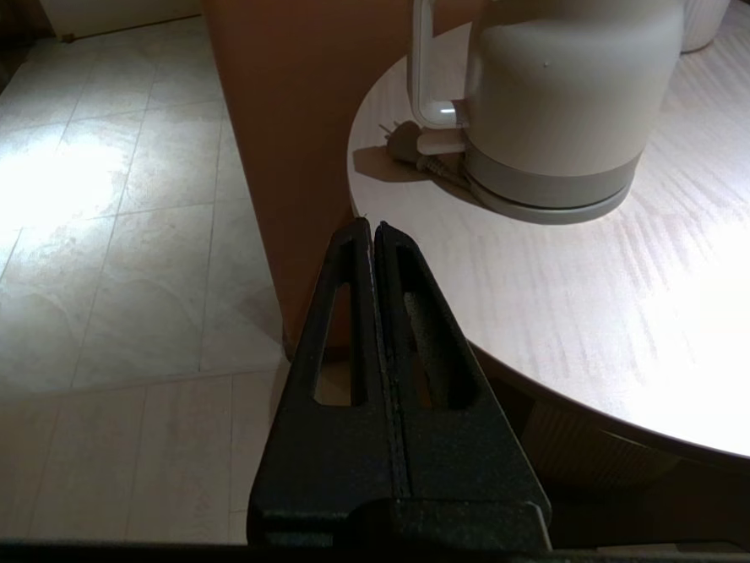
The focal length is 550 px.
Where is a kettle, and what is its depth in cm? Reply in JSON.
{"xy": [575, 40], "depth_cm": 34.2}
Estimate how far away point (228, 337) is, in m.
1.339
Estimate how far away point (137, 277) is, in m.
1.503
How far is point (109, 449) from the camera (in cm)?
118.3
